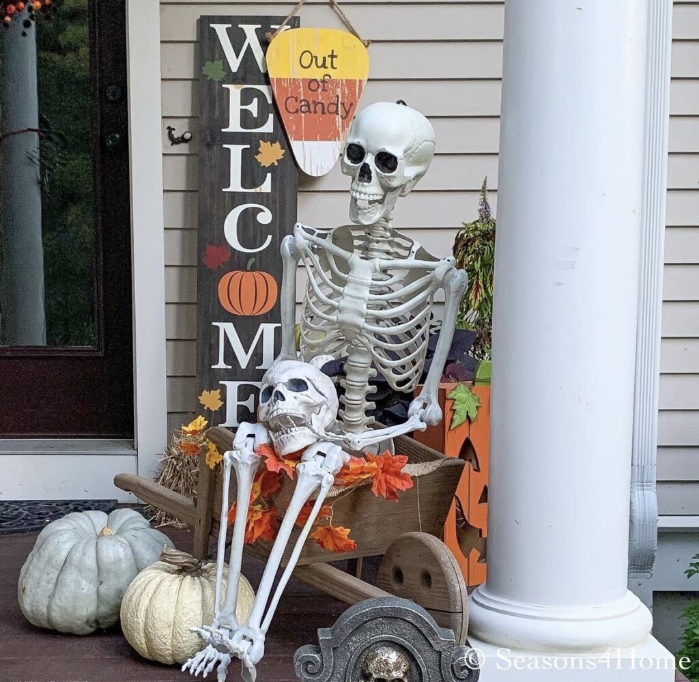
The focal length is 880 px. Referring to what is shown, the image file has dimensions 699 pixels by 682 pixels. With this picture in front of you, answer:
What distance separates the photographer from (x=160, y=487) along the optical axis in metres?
2.70

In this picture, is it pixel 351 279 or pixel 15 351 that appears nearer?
pixel 351 279

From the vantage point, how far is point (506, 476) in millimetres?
2055

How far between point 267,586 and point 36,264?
2495 millimetres

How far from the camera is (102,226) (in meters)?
3.88

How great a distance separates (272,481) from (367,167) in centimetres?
81

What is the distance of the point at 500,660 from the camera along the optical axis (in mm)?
1977

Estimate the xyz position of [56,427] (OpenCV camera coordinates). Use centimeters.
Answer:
(-131, 39, 394)

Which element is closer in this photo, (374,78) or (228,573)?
(228,573)

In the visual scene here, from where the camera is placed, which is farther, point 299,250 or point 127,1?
point 127,1

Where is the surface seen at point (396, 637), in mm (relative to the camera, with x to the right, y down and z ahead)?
(97, 615, 1837)

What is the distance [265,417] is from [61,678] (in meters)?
0.76

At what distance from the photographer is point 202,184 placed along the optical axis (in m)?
3.63

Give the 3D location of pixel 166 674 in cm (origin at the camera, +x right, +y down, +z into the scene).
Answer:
(-43, 78, 207)

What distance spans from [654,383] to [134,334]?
6.96 ft

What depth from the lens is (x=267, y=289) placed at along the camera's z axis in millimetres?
3648

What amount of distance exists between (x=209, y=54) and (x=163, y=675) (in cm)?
250

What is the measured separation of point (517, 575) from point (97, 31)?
118 inches

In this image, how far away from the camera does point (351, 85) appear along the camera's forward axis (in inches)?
142

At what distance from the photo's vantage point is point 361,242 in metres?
2.33

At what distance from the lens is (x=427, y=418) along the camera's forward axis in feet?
7.29
